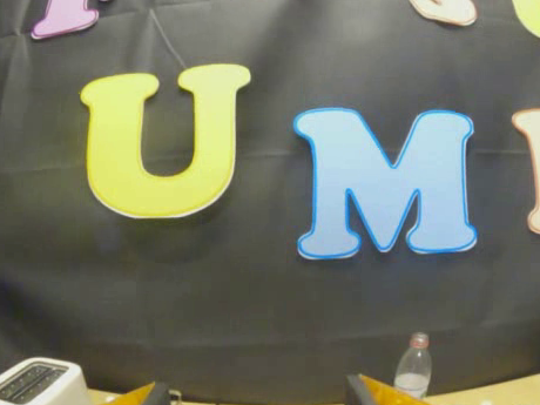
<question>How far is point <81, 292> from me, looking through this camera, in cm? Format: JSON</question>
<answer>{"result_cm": 68.8}</answer>
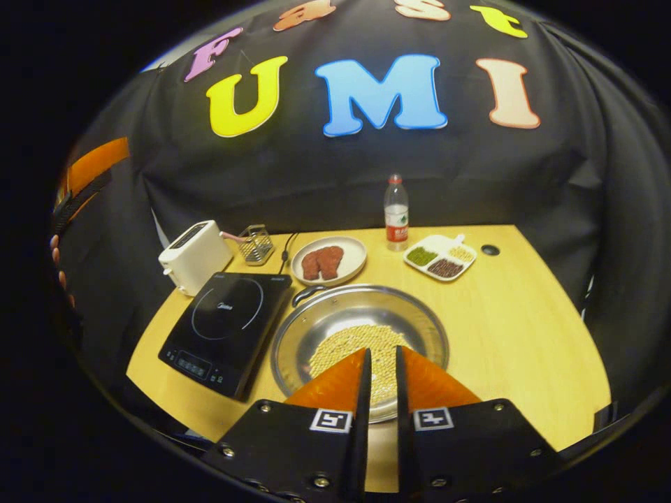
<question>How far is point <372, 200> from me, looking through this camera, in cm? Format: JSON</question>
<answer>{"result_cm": 67.2}</answer>
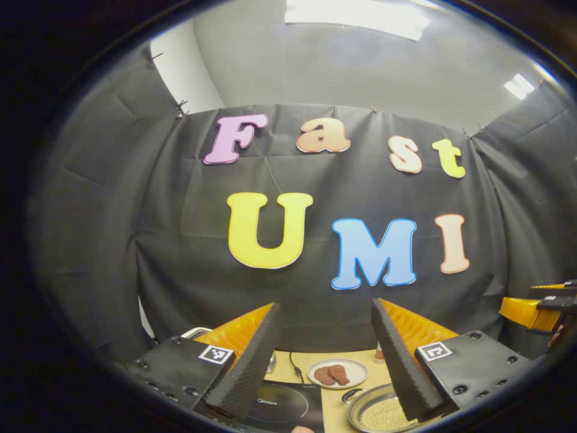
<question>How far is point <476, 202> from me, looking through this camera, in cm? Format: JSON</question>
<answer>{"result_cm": 65.8}</answer>
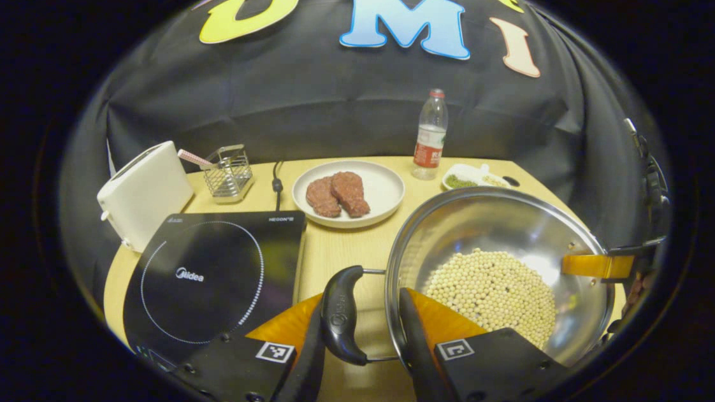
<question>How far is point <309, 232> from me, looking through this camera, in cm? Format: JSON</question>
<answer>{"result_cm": 31.5}</answer>
